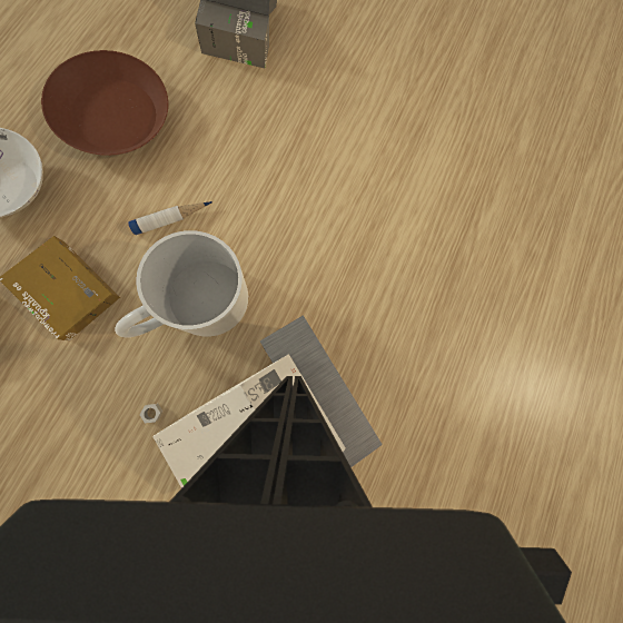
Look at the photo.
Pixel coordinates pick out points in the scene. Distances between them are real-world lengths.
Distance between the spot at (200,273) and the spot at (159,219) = 67 millimeters
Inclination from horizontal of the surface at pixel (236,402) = 52 degrees
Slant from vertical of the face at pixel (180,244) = 0 degrees
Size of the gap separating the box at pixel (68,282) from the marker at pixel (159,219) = 53 millimeters
